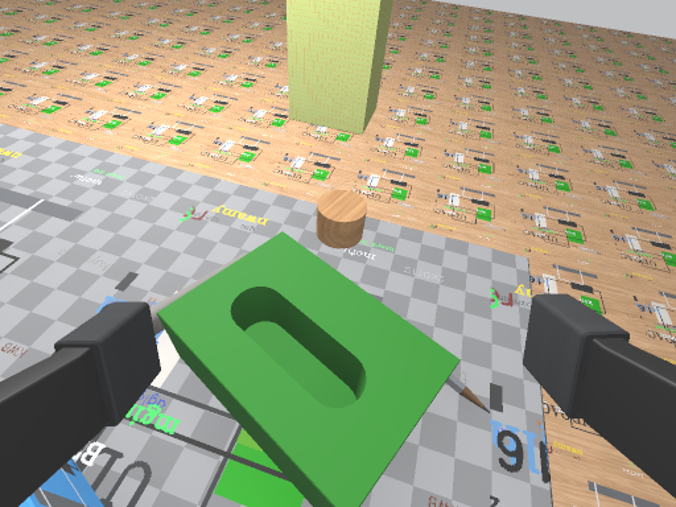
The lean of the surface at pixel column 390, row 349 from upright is 90 deg.
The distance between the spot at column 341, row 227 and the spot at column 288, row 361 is 5 inches.
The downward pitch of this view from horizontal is 47 deg.
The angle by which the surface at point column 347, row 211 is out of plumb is 90 deg.
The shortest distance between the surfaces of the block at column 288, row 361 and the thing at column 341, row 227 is 2 inches.
